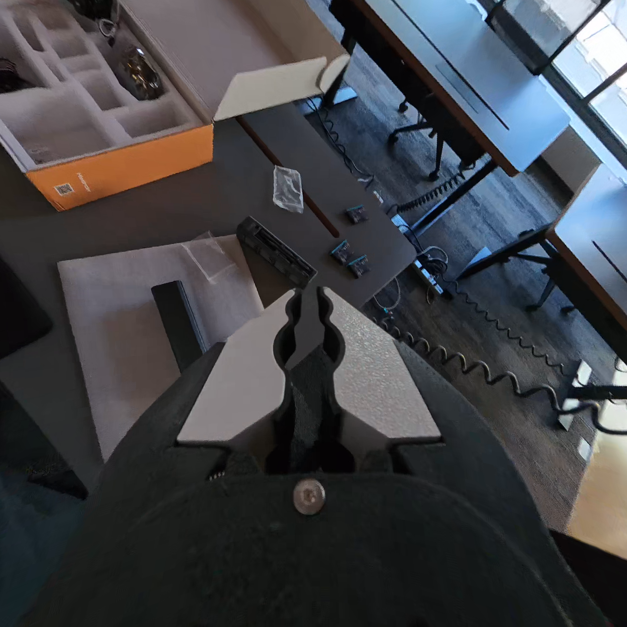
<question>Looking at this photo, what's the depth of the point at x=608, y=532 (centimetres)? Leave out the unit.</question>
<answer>148</answer>
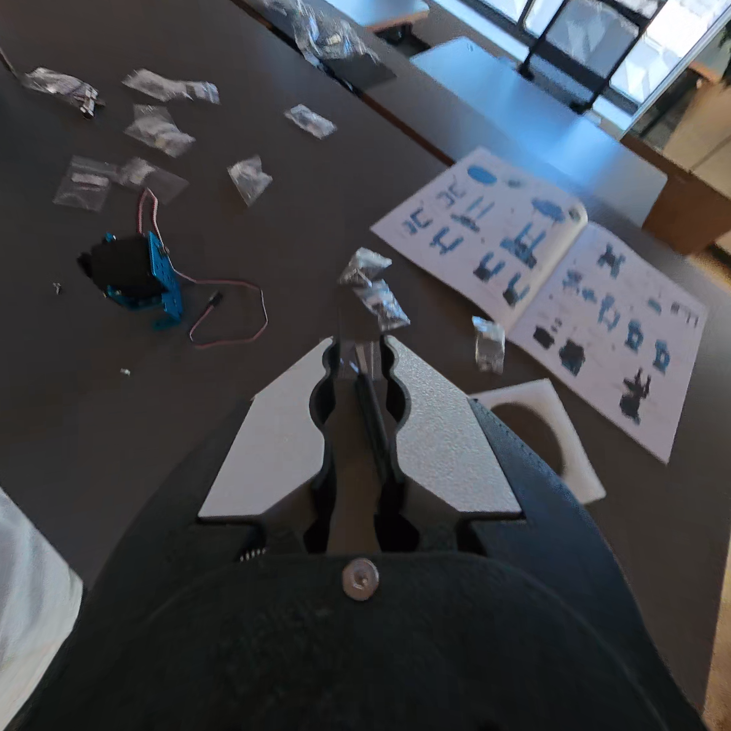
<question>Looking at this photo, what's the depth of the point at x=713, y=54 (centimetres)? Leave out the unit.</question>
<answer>172</answer>
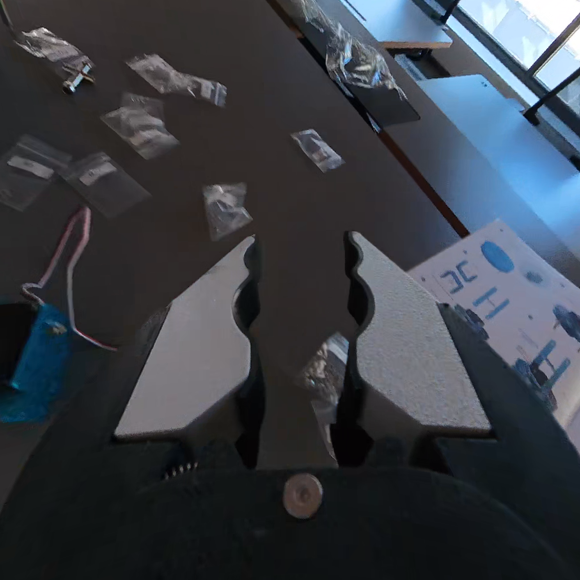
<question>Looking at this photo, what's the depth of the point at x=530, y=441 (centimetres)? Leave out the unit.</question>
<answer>6</answer>
